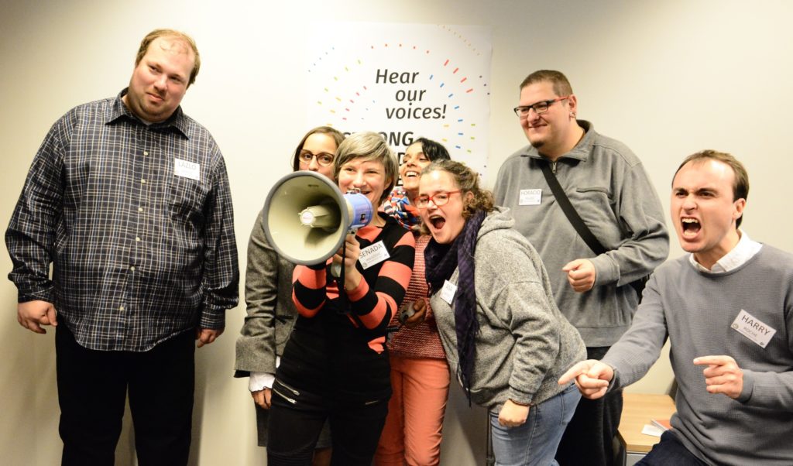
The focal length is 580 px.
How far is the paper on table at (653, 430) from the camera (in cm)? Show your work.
Edge pixels: (642, 427), (662, 433)
Real size ≈ 8.9 cm
Apparent size = √((662 − 642)² + (433 − 427)²) = 21 px
Depth = focal length × real size ÷ apparent size = 580 × 8.9 ÷ 21 = 245.8 cm
